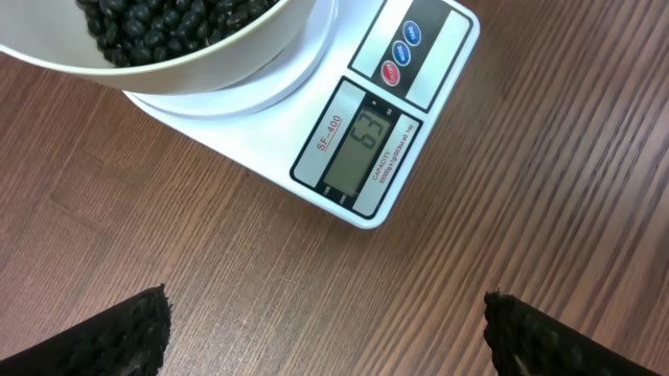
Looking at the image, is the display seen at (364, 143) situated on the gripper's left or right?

Right.

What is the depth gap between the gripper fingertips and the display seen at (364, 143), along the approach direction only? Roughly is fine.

12 cm.

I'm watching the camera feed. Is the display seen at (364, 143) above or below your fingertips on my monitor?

Above.

